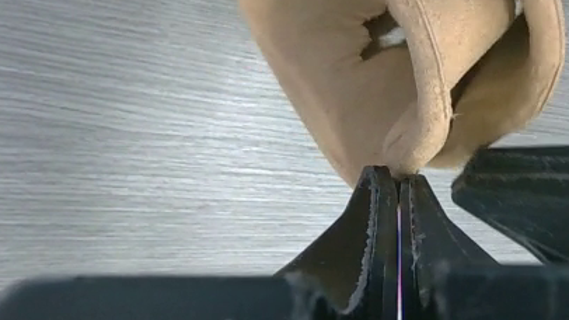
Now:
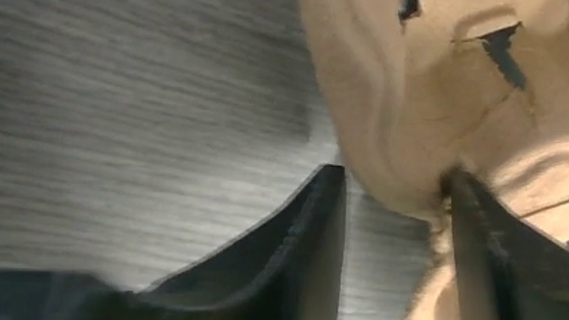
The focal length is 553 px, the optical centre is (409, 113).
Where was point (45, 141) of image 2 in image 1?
out of view
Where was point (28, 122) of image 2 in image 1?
out of view
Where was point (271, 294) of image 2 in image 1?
on the gripper
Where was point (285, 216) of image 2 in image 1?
on the gripper
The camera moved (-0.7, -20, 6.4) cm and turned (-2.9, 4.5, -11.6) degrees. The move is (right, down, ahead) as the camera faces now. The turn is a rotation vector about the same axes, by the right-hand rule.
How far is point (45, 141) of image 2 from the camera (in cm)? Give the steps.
Match in image 1: out of view, so can't triangulate
Estimated depth ~ 13.2 cm
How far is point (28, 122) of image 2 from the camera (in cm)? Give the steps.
Match in image 1: out of view, so can't triangulate
Estimated depth ~ 12.9 cm
